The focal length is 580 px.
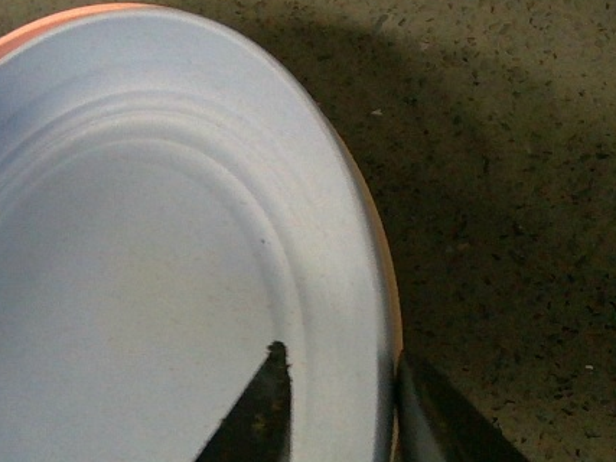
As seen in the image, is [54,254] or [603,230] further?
[54,254]

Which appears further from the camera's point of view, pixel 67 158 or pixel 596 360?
pixel 67 158

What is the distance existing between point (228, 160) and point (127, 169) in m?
0.039

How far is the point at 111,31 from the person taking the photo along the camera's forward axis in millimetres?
160

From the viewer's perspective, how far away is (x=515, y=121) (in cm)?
15.8

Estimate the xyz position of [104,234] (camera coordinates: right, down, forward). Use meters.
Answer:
(-0.062, 0.001, 0.173)

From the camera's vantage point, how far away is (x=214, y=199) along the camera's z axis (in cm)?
15.9

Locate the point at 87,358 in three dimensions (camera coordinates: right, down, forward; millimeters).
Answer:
(-65, 37, 164)

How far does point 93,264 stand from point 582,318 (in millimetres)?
137

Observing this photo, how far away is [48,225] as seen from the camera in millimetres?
185

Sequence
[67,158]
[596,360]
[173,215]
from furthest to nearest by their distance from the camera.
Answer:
[67,158], [173,215], [596,360]

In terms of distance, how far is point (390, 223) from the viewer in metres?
0.164

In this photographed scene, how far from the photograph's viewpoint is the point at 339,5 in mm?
186

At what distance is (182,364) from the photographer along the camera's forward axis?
0.495 feet

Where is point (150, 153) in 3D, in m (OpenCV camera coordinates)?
(-0.047, -0.023, 0.171)

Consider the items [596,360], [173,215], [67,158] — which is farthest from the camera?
[67,158]

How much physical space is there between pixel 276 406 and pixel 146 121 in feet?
0.377

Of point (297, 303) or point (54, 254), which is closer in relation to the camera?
point (297, 303)

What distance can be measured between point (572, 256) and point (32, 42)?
6.45 inches

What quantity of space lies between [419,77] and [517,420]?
98 millimetres

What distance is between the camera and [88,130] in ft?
0.595

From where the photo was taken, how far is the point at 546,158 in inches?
6.04

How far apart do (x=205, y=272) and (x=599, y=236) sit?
10.1cm
